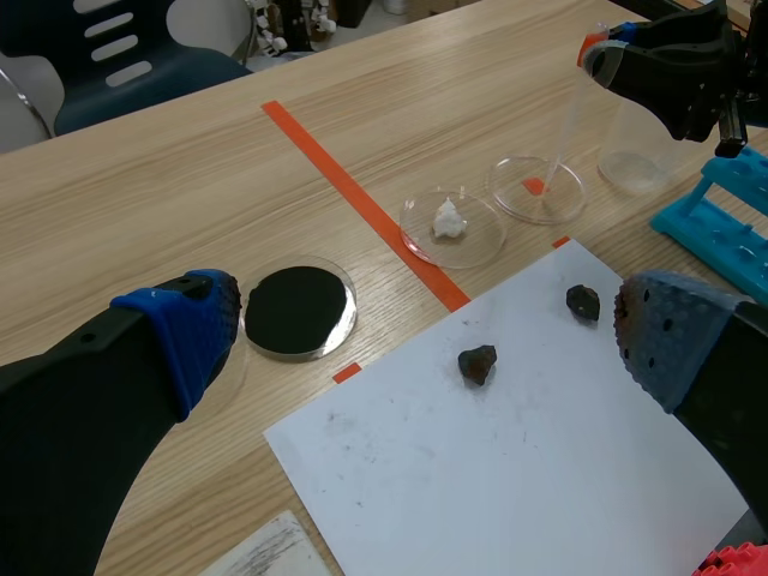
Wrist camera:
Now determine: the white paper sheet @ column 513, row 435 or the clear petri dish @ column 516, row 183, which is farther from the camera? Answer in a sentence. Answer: Out of the white paper sheet @ column 513, row 435 and the clear petri dish @ column 516, row 183, the one further from the camera is the clear petri dish.
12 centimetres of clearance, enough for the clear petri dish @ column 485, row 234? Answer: Yes.
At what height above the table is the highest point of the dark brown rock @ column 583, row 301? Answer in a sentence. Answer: Measured up from the table, the highest point of the dark brown rock @ column 583, row 301 is at 2.1 centimetres.
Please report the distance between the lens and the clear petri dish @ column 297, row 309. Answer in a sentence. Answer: The clear petri dish @ column 297, row 309 lies at roughly 35.5 centimetres from the camera.
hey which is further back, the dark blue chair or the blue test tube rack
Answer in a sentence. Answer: Measured from the camera, the farther of the dark blue chair and the blue test tube rack is the dark blue chair.
